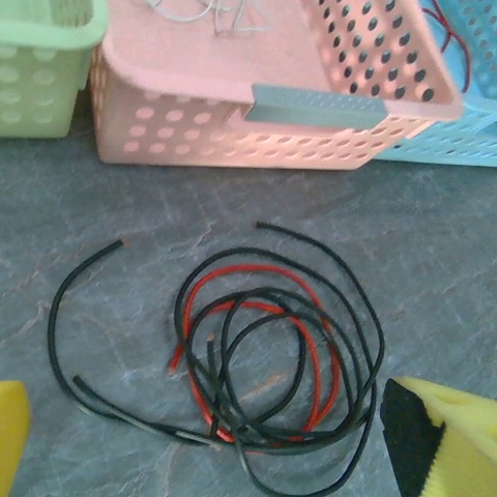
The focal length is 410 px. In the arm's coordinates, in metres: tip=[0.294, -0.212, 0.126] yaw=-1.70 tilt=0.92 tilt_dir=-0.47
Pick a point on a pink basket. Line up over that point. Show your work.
Pink basket: pixel (375, 54)
Going straight down, the gripper lands at: (108, 410)
Error right in the image ≈ 0.157 m
Error up in the image ≈ 0.234 m
Image right, in the arm's axes = (cos(yaw), sin(yaw)) = (cos(-1.70), sin(-1.70)) = (-0.129, -0.992)
Image up, in the arm's axes = (-sin(yaw), cos(yaw)) = (0.992, -0.129)
Move = error right * image right + error up * image up = 0.157 * (-0.129, -0.992) + 0.234 * (0.992, -0.129) = (0.212, -0.186) m
New position = tip + move = (0.294, -0.212) + (0.212, -0.186) = (0.506, -0.398) m
Length of the move = sqrt(0.212^2 + (-0.186)^2) = 0.282 m
Lined up already (within 0.02 m)? 0.282 >= 0.02, so no
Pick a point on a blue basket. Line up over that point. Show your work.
Blue basket: pixel (493, 134)
Going straight down, the gripper lands at: (108, 410)
Error right in the image ≈ 0.257 m
Error up in the image ≈ 0.191 m
Image right, in the arm's axes = (cos(yaw), sin(yaw)) = (cos(-1.70), sin(-1.70)) = (-0.129, -0.992)
Image up, in the arm's axes = (-sin(yaw), cos(yaw)) = (0.992, -0.129)
Move = error right * image right + error up * image up = 0.257 * (-0.129, -0.992) + 0.191 * (0.992, -0.129) = (0.156, -0.280) m
New position = tip + move = (0.294, -0.212) + (0.156, -0.280) = (0.450, -0.492) m
Length of the move = sqrt(0.156^2 + (-0.280)^2) = 0.321 m
Lined up already (within 0.02 m)? 0.321 >= 0.02, so no
